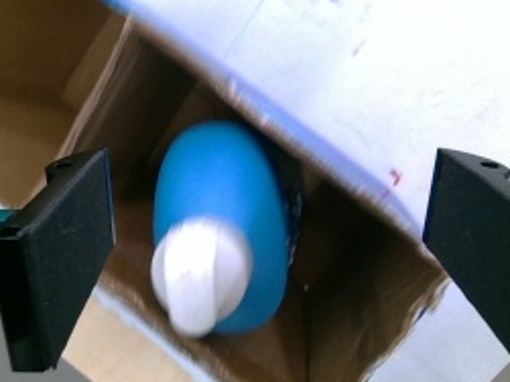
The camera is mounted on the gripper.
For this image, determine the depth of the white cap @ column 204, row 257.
12.9 cm.
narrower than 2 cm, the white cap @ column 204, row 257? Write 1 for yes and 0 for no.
0
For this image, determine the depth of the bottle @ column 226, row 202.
Looks like 15.0 cm.
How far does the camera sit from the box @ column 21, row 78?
Estimated at 28.6 cm.
